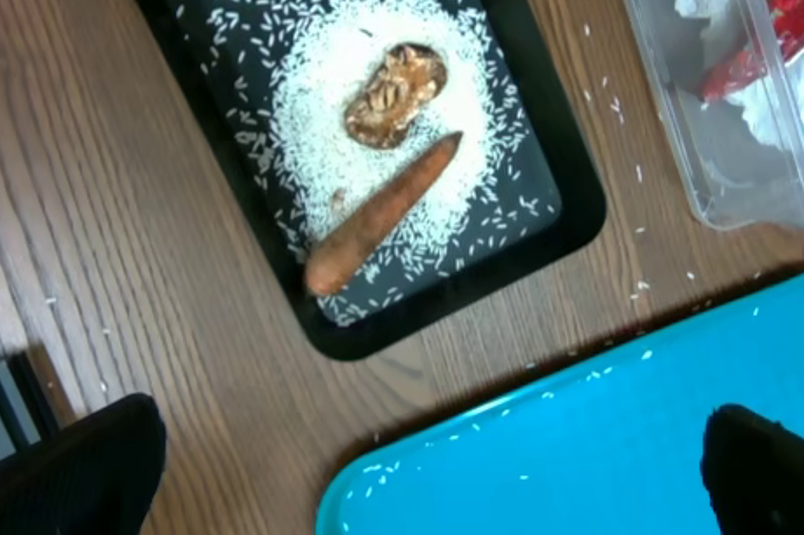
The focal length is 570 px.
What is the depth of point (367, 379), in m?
0.351
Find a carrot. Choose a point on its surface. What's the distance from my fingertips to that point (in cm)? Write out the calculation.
Where the fingertips would meet: pixel (430, 426), depth ≈ 9.5 cm
Carrot: pixel (347, 248), depth ≈ 31.3 cm
Forward = object depth − fingertip depth = 31.3 − 9.5 = 21.8 cm
Right of the fingertips ≈ -4.8 cm
Down from the fingertips ≈ -2.2 cm
Distance = √(forward² + right² + down²) = √(21.8² + (-4.8)² + (-2.2)²) = 22.4 cm
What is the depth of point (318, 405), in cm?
34.6
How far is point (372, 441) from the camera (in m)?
0.355
